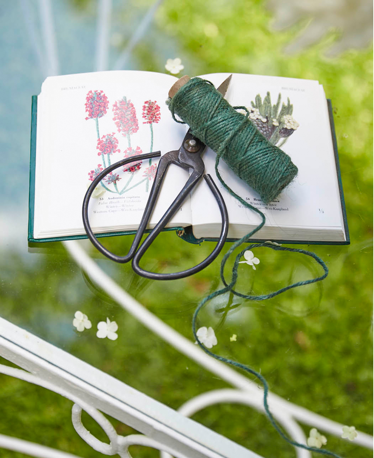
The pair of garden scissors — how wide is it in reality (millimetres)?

Approximately 118 millimetres.

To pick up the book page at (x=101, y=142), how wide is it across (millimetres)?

Approximately 142 millimetres.

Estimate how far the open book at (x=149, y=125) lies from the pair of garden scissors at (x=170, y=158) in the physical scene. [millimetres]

Approximately 47 millimetres.

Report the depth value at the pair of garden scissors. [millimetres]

Approximately 530 millimetres.

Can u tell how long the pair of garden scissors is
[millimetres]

Approximately 182 millimetres.

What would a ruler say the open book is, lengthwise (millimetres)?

Approximately 277 millimetres.

